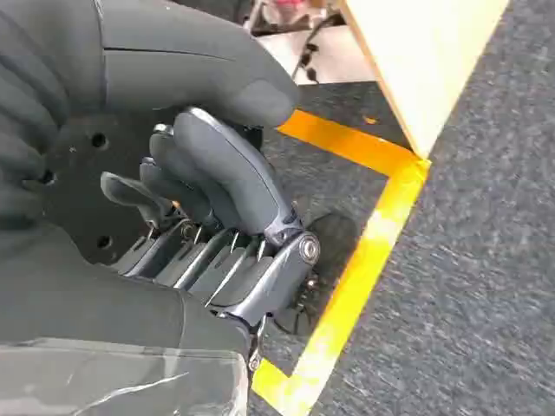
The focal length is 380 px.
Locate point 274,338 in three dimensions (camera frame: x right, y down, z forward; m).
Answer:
(-0.005, 0.235, 0.673)

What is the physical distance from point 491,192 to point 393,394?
0.35 meters

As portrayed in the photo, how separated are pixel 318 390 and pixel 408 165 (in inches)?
16.09

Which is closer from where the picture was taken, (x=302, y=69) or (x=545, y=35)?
(x=545, y=35)

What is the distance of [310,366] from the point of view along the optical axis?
0.63m

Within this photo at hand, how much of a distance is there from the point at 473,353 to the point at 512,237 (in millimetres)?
179

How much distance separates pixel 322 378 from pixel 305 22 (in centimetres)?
65.0

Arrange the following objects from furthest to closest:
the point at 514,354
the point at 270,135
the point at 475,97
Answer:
the point at 270,135
the point at 475,97
the point at 514,354

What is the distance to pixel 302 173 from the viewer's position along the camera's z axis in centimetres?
75.1

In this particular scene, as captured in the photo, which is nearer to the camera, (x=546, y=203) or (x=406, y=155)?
(x=546, y=203)

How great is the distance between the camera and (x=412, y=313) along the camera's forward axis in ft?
1.88

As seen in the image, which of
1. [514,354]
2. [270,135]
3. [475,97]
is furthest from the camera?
[270,135]

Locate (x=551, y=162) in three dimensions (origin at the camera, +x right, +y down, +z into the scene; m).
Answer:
(0.411, -0.068, 0.535)

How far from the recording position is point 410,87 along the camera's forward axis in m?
0.49

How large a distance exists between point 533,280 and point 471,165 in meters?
0.20

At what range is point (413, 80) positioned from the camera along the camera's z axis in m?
0.48

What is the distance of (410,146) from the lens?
0.65 meters

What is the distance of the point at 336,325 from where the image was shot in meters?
0.63

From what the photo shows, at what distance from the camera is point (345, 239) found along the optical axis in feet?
2.16

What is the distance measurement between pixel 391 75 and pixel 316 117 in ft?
1.09

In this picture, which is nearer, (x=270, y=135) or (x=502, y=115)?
(x=502, y=115)

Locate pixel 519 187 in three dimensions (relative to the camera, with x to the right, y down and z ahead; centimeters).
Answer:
(37.0, -3.1, 54.9)

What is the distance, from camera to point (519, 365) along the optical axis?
19.26 inches
